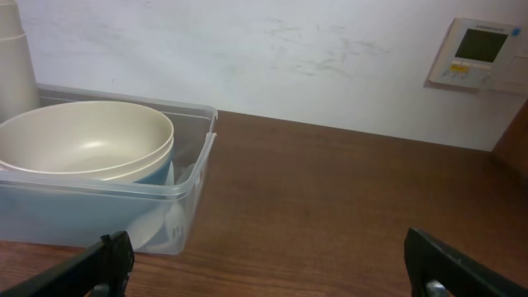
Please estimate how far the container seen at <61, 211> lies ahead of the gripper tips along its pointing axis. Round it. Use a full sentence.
Counting only the direction the gripper points, the container seen at <61, 211> is ahead of the jaw tips by 11 cm.
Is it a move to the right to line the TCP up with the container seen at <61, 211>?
No.
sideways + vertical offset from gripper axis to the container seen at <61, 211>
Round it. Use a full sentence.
To line the gripper up with the container seen at <61, 211> in its own frame, it should move 18 cm to the left and 8 cm down.
